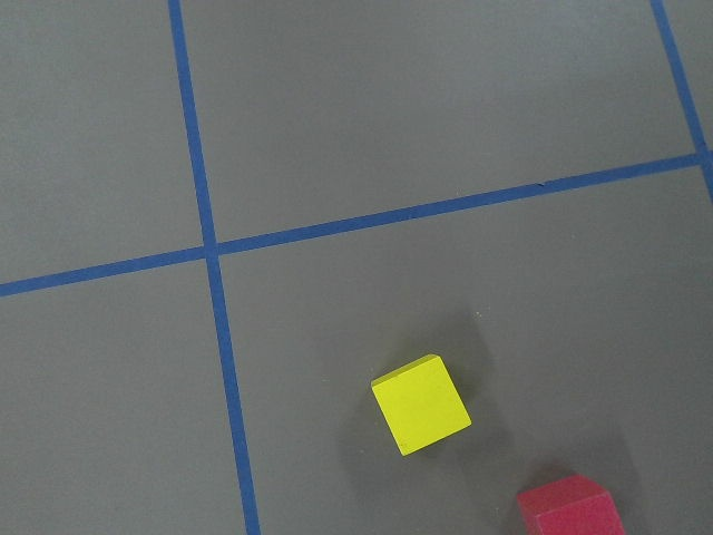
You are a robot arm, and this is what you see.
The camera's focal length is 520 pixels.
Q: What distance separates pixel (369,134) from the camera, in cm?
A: About 41.6 cm.
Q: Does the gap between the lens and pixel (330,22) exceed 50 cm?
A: No.
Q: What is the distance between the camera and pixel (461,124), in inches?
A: 16.4 in.
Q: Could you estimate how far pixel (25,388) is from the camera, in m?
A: 0.396 m, roughly.
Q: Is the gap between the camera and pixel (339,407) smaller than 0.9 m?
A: Yes.
